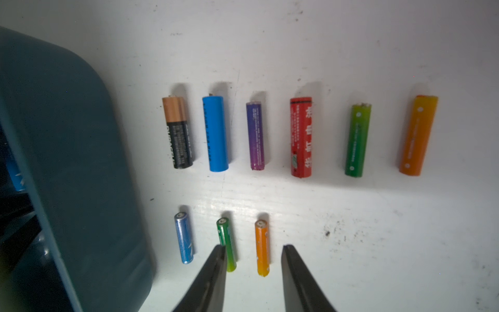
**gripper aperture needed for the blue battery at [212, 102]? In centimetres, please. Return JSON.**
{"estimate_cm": 1.3}

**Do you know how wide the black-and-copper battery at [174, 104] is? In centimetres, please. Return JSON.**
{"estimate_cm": 1.4}

